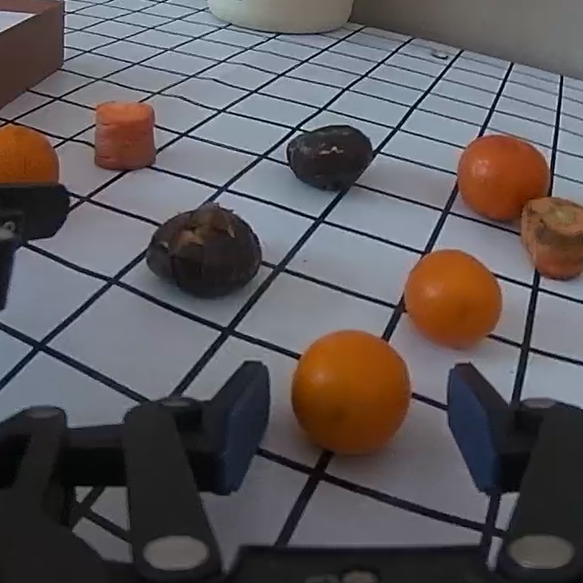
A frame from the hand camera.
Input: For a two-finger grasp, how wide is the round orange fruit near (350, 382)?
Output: approximately 3.0 centimetres
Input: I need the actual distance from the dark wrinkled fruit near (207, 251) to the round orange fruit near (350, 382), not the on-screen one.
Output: approximately 7.6 centimetres
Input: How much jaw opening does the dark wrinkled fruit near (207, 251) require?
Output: approximately 3.5 centimetres
